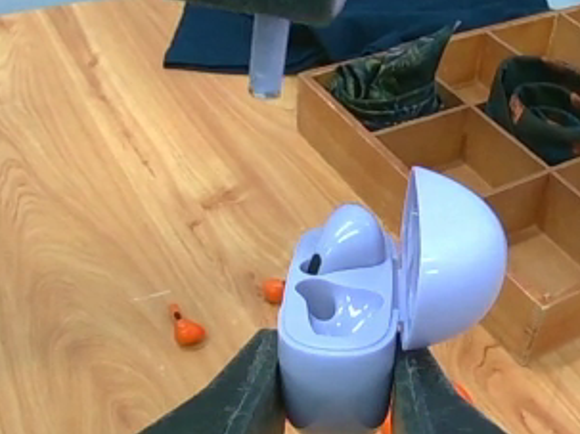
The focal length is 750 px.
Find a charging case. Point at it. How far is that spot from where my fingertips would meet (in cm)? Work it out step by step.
Where the fingertips would meet: pixel (339, 351), depth ≈ 14.9 cm
Charging case: pixel (408, 295), depth ≈ 12.4 cm
Ahead = object depth − fingertip depth = 12.4 − 14.9 = -2.5 cm
Right of the fingertips ≈ 1.3 cm
Down from the fingertips ≈ -1.2 cm
Total distance = √(ahead² + right² + down²) = √((-2.5)² + 1.3² + (-1.2)²) = 3.1 cm
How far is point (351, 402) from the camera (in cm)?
12.3
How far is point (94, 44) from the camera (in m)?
0.635
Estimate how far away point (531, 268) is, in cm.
47.3
